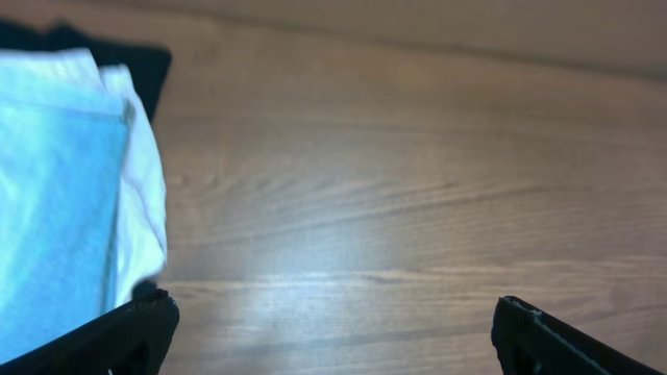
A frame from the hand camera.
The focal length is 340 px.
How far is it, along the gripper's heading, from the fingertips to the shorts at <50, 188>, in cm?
20.1 cm
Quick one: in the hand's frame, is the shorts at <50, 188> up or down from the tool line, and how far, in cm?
6.0 cm down
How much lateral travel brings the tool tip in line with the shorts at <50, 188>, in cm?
25.6 cm left
